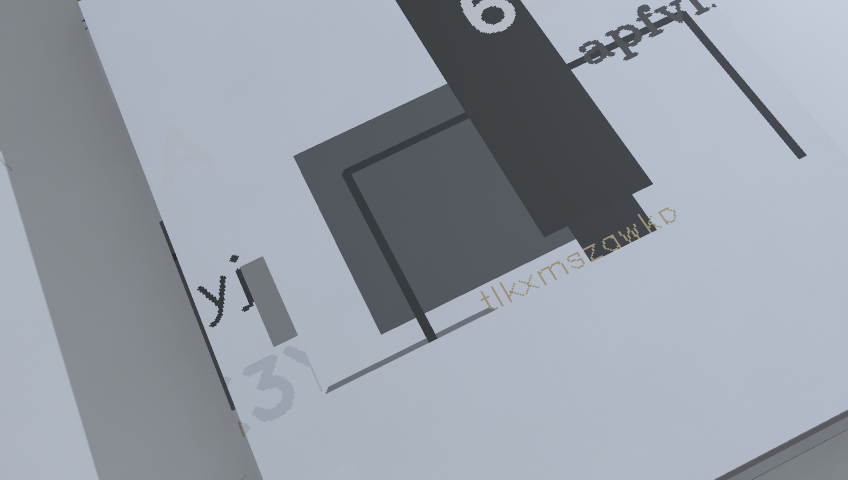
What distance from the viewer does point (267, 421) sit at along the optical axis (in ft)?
0.634

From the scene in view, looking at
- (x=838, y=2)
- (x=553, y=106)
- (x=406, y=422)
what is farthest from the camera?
(x=838, y=2)

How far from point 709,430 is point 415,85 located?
0.323 ft

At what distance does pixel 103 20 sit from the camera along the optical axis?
0.251 meters

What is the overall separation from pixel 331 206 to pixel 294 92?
1.29 inches

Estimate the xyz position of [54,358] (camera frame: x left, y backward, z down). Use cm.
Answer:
(8.3, -22.7, 2.7)

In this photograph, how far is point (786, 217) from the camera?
19.8 cm

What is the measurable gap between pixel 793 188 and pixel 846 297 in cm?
2.5

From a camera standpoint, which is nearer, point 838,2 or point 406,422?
point 406,422

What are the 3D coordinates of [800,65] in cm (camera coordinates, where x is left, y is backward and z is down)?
(-8.8, -23.6, -4.1)

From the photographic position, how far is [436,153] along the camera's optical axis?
0.713 feet

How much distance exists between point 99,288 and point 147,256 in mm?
13

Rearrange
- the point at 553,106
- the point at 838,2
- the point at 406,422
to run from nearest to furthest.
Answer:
the point at 406,422, the point at 553,106, the point at 838,2

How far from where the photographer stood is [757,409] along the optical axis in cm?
18.1

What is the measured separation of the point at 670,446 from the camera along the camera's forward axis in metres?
0.180

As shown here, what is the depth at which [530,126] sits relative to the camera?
0.217 m

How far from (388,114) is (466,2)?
35 millimetres

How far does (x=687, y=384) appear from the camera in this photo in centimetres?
18.5

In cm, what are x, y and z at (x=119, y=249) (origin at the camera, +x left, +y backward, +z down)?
(7.2, -23.9, 0.2)

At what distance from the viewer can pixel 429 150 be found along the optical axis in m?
0.218

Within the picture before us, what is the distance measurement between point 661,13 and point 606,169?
0.141 ft

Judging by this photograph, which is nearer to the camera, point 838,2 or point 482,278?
point 482,278
